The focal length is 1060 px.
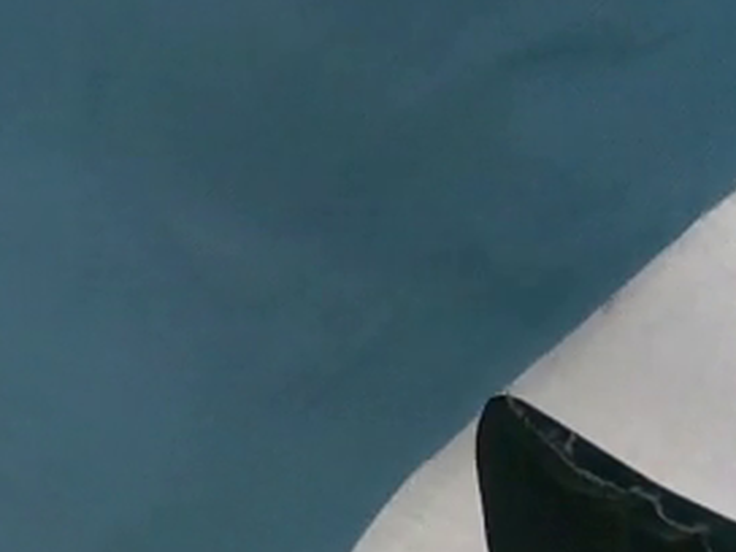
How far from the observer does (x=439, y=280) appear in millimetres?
298

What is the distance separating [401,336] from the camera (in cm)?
30.1

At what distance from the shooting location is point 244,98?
0.981 ft

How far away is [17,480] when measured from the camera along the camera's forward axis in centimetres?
32.0

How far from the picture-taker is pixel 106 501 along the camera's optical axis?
0.317 m

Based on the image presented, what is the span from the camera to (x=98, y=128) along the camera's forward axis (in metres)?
0.305

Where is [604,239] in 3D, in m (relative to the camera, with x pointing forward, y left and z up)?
(0.292, -0.062, 0.010)

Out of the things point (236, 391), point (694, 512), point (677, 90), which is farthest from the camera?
point (236, 391)

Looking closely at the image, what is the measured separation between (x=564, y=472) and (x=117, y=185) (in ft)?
0.713

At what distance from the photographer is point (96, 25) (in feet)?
0.989

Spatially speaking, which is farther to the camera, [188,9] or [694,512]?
[188,9]

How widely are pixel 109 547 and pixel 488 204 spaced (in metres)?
0.154

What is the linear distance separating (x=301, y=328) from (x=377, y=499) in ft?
0.176

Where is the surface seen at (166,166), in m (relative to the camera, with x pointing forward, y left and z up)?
(0.304, 0.059, 0.032)

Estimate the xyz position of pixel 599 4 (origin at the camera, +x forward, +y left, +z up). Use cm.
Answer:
(28.5, -5.9, 7.0)

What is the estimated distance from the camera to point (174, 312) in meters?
0.308

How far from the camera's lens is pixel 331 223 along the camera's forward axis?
300 millimetres

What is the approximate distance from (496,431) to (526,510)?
0.64 inches

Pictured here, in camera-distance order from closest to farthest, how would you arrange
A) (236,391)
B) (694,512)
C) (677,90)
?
(694,512), (677,90), (236,391)

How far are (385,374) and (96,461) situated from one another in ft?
0.305

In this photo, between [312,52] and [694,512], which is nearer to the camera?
[694,512]

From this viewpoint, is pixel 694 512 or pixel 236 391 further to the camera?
pixel 236 391
